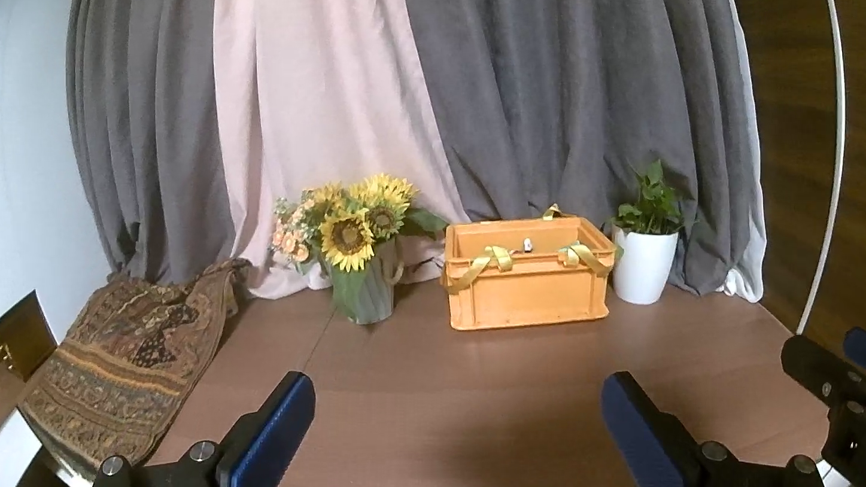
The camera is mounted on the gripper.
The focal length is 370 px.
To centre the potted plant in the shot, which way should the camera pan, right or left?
right
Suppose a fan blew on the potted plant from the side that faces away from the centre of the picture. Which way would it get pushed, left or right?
left
